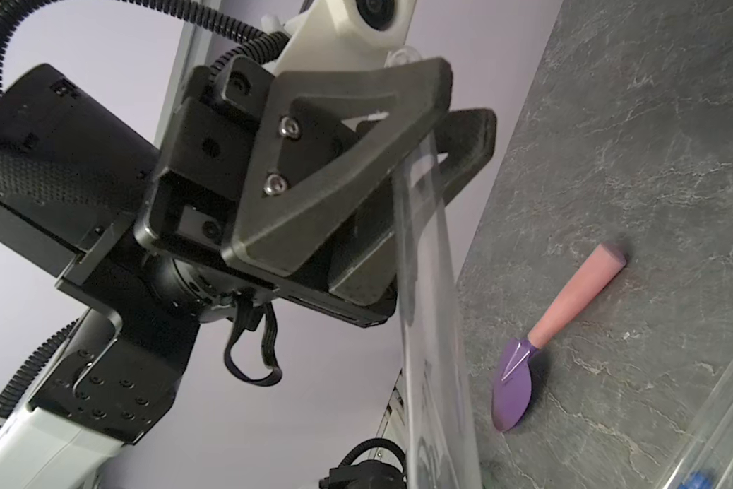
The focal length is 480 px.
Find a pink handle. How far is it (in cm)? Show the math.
Pixel: (604, 262)
Endpoints: (530, 342), (616, 250)
Apparent span = √((616 − 530)² + (342 − 250)²) = 126 px
Physical span ≈ 10.0 cm
Depth = focal length × physical span ÷ apparent span = 480 × 10.0 ÷ 126 = 38.1 cm
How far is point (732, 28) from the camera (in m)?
0.342
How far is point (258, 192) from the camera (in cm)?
15.3
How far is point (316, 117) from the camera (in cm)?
16.3
